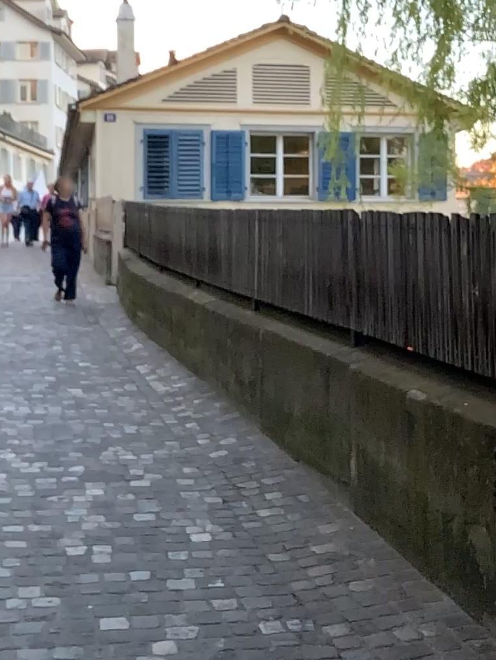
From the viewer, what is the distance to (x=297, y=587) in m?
3.89

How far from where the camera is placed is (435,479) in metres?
3.95

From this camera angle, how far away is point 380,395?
4.53m

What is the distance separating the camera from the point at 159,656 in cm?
334

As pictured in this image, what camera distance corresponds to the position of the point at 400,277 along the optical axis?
4.47 metres

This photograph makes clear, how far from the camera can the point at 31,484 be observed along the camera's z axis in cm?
501

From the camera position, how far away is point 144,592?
3819mm

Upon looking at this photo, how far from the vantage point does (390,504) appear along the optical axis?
4.38m
